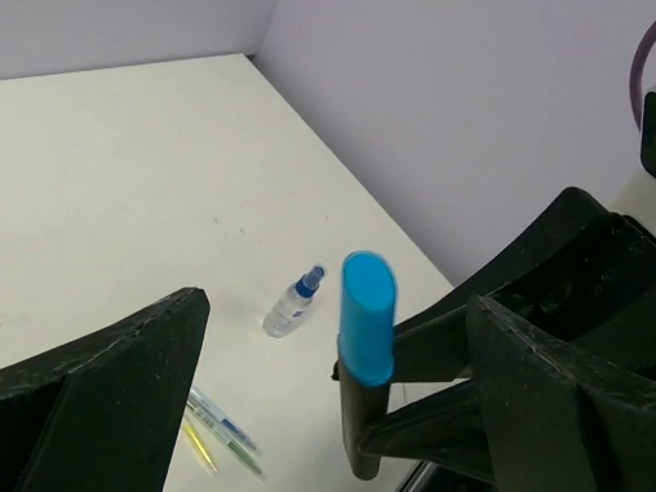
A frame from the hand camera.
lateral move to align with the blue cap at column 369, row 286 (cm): right by 1
